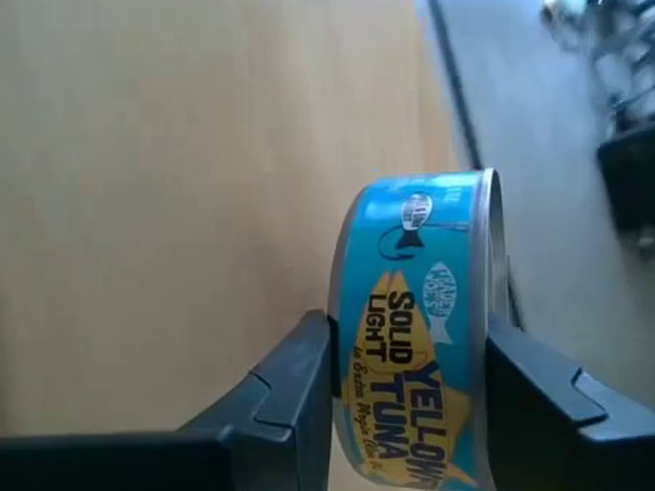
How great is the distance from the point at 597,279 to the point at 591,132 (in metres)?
0.825

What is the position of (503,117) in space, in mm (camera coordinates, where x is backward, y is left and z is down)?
(-1987, -739, -537)

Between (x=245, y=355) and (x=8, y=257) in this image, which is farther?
(x=245, y=355)

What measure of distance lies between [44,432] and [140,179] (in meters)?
0.073

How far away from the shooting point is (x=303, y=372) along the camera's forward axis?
2.95 inches

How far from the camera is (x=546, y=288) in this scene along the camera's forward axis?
1916 mm

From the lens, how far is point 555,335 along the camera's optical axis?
189.2cm

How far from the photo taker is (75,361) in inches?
5.19

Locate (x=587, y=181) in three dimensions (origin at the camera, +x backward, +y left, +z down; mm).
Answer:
(-2335, -1299, -321)

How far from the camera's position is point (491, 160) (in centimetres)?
186.4

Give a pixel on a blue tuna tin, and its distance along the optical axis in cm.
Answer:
[420, 336], 9.1 cm

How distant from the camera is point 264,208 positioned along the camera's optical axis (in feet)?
0.572

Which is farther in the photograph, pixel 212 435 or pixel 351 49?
pixel 351 49

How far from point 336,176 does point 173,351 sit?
9.2 cm

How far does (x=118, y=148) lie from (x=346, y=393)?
0.102 m

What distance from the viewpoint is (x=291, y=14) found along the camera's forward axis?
0.657ft

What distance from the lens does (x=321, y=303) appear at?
180mm

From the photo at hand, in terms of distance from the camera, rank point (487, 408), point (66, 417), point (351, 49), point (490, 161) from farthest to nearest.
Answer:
point (490, 161) > point (351, 49) > point (66, 417) > point (487, 408)
